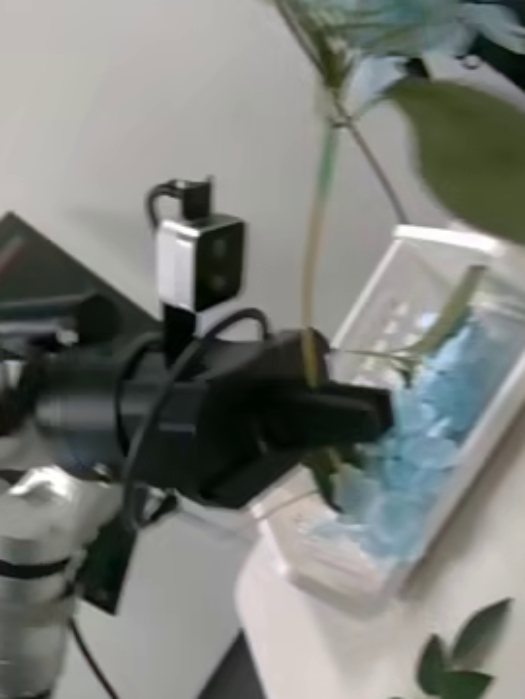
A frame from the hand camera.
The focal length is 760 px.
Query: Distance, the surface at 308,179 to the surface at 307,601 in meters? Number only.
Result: 1.78
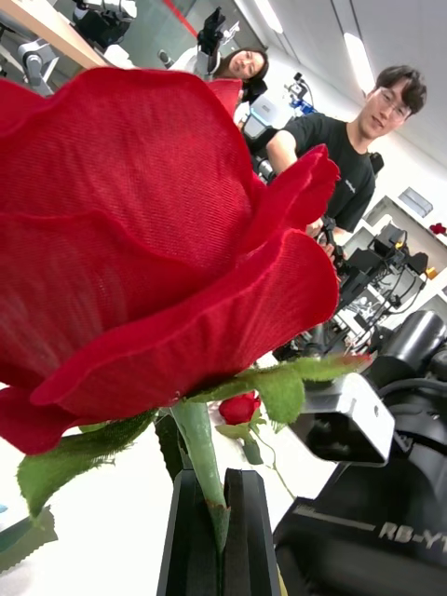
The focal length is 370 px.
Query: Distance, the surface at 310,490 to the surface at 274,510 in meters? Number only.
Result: 0.15
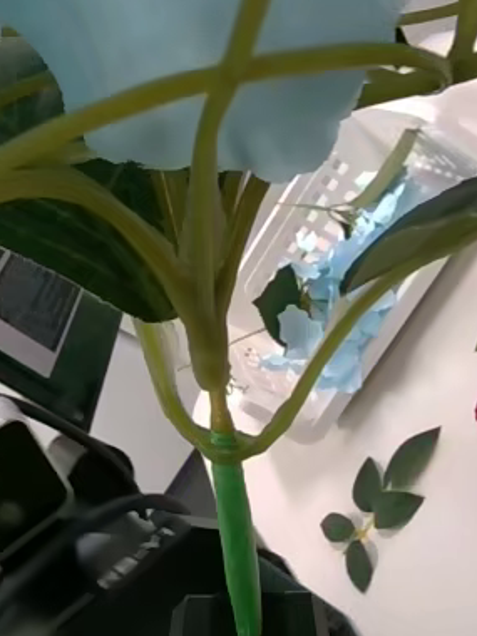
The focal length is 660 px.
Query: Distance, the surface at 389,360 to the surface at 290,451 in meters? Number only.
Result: 0.18
